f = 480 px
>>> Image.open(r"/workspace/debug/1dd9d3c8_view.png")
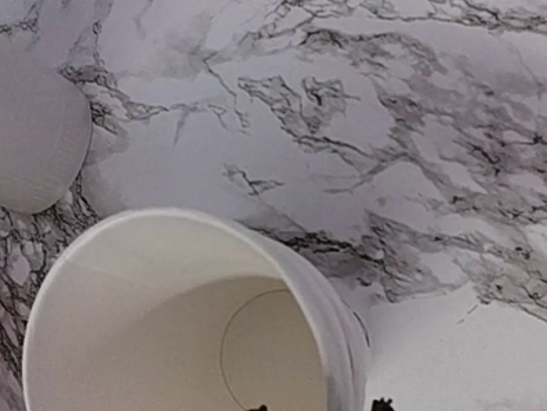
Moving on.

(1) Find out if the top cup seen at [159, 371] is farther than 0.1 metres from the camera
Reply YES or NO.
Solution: YES
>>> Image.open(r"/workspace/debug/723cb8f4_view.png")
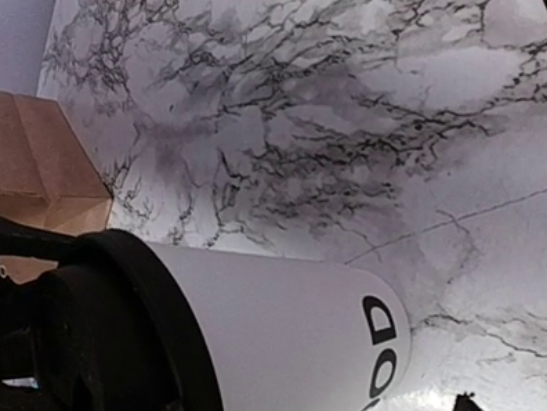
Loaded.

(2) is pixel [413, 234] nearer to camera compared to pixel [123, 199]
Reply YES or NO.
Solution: YES
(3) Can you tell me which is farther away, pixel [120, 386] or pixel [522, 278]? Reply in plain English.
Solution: Pixel [522, 278], by depth.
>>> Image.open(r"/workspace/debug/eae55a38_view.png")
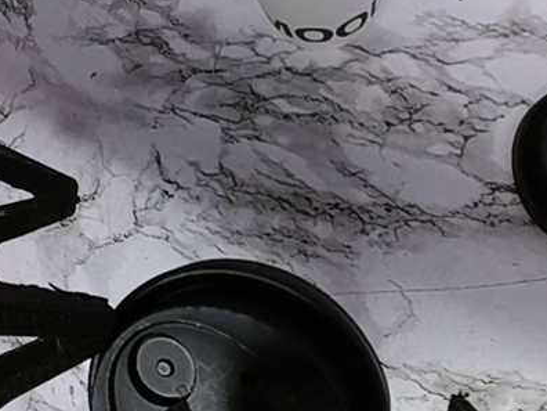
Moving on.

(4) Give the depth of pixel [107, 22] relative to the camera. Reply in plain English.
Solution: 0.292 metres.
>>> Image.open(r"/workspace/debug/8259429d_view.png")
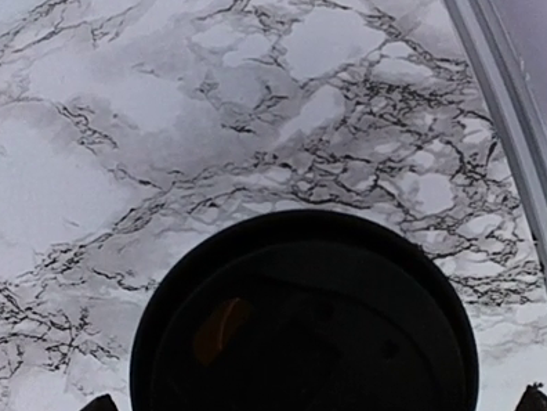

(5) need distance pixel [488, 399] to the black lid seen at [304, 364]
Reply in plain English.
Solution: Roughly 0.167 metres.
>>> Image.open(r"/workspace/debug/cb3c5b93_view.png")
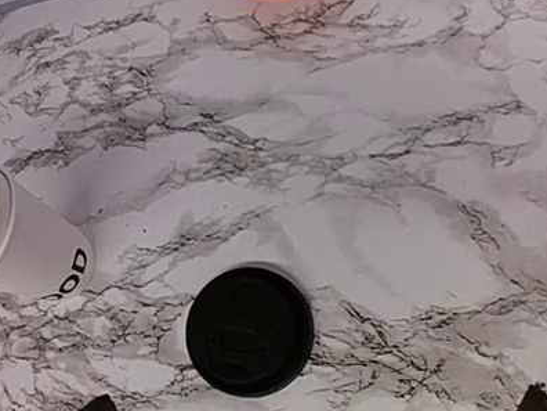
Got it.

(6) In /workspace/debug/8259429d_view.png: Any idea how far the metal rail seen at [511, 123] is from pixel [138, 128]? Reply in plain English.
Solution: It comes to 0.210 metres.
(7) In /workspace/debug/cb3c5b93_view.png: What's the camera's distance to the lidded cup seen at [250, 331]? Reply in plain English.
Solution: 0.302 metres or so.
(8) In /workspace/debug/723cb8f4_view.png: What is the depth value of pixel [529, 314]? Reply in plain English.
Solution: I'd estimate 0.146 metres.
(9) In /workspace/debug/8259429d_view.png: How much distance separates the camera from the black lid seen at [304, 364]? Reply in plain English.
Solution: I'd say 0.102 metres.
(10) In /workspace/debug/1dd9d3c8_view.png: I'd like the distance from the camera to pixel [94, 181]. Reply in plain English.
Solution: Depth: 0.307 metres.
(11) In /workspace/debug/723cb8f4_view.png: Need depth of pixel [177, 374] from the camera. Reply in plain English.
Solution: Roughly 0.097 metres.
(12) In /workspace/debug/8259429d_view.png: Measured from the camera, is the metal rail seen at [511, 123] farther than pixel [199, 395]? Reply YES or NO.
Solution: YES
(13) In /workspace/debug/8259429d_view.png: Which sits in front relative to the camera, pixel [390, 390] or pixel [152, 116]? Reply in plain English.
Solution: Pixel [390, 390], I think.
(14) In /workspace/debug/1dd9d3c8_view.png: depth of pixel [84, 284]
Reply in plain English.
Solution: Roughly 0.128 metres.
